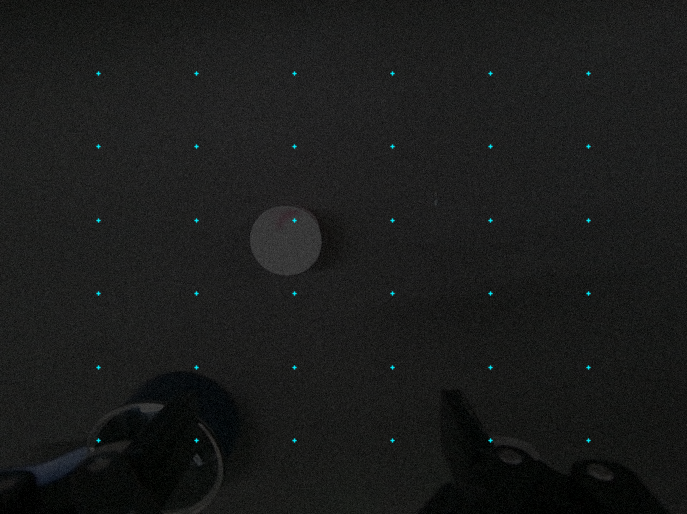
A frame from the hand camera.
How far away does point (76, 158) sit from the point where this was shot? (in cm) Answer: 50.7
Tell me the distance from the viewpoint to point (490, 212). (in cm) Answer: 50.5
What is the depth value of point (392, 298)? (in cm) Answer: 53.5
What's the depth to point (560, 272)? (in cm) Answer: 51.9
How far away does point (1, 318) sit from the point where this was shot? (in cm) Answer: 56.1
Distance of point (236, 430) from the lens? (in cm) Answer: 57.9
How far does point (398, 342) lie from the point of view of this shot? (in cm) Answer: 54.9
